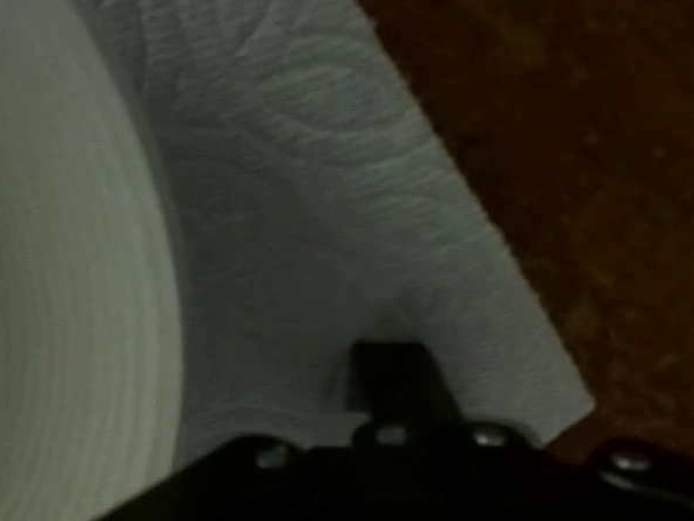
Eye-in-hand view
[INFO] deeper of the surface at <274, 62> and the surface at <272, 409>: surface at <272, 409>
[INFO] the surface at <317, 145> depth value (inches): 6.0
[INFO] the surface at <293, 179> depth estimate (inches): 6.0
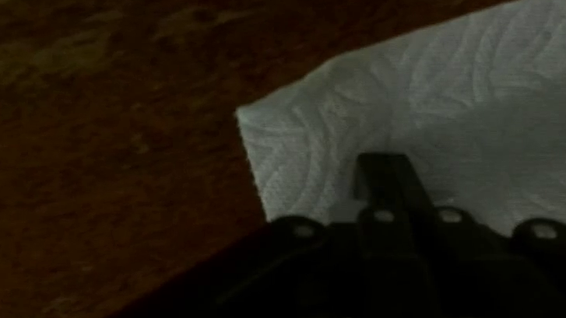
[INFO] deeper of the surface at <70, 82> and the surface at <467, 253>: surface at <70, 82>
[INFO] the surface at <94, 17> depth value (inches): 6.0
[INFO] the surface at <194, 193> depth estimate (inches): 6.6
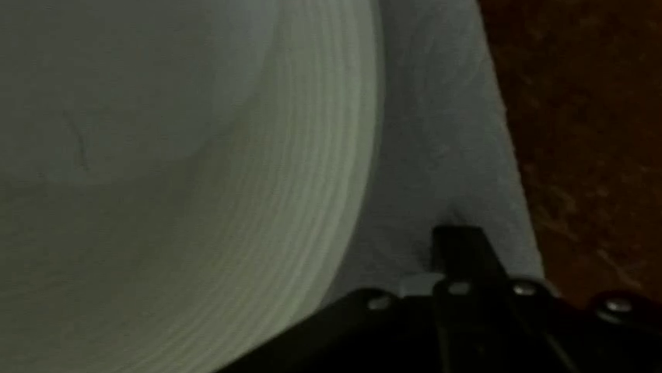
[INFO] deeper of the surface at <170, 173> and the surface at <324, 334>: surface at <170, 173>
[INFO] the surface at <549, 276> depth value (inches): 6.8
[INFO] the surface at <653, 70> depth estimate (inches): 6.4
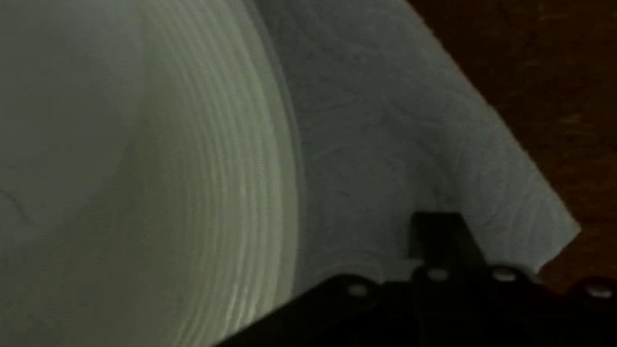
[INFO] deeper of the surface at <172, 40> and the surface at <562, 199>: surface at <562, 199>
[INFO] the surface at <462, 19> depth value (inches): 6.3
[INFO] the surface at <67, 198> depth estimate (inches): 6.5
